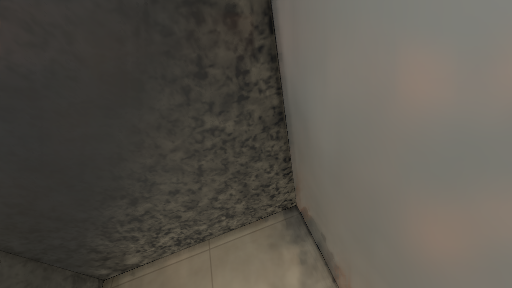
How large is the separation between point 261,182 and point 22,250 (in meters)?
0.88

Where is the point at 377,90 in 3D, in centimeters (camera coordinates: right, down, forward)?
(13.7, -6.0, 20.6)

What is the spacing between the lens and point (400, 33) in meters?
0.16

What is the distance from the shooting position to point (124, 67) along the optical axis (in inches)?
15.63

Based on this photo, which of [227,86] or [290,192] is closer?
[227,86]

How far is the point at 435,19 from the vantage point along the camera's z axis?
0.13 metres

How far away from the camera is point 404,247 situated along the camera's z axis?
25.5 cm

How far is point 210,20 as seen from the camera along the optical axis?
388 millimetres

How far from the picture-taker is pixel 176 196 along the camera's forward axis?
27.21 inches

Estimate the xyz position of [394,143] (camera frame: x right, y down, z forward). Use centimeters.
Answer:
(15.8, -0.1, 20.8)

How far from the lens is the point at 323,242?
70.0cm

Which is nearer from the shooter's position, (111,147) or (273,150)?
(111,147)

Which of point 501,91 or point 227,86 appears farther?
point 227,86

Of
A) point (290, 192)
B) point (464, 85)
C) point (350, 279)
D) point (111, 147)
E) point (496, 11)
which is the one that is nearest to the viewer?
point (496, 11)

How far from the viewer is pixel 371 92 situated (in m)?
0.21

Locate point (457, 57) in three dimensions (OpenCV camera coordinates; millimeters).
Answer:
(142, -61, 129)

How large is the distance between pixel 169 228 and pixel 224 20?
820mm

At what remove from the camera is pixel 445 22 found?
12.8 centimetres

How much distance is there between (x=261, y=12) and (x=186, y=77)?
226 millimetres

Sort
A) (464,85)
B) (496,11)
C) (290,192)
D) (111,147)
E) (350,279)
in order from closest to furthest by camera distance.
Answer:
(496,11), (464,85), (111,147), (350,279), (290,192)

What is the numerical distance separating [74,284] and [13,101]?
0.85 metres

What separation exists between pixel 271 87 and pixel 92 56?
40.6 centimetres

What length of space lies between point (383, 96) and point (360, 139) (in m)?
0.08
